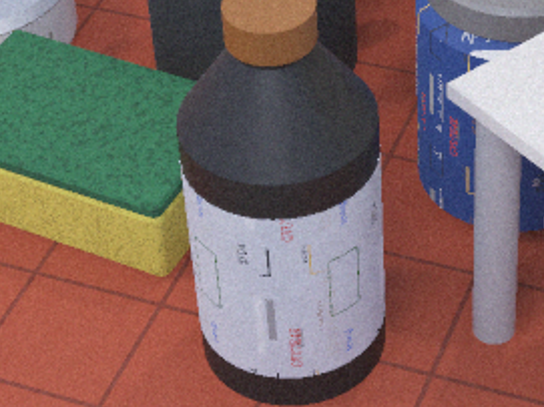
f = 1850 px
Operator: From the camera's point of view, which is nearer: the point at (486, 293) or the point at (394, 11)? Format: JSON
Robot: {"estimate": "point at (486, 293)"}
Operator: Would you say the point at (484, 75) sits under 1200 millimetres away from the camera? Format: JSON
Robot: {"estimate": true}
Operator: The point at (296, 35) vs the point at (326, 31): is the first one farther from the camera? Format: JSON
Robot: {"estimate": false}
